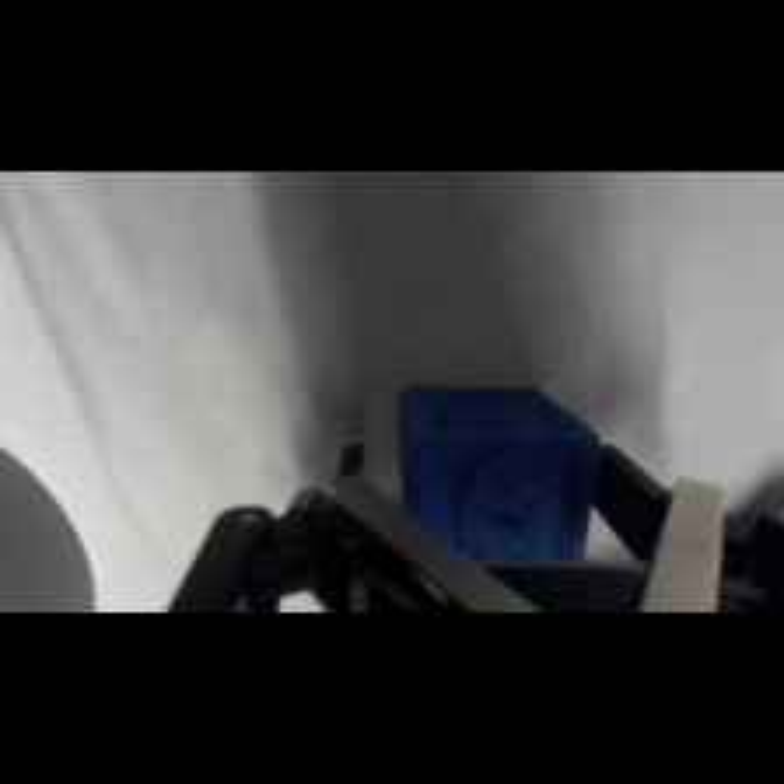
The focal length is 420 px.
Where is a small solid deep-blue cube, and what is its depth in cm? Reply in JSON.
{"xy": [495, 474], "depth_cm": 12.9}
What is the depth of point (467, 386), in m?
0.170
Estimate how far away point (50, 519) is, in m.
0.182
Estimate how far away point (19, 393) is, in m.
0.172
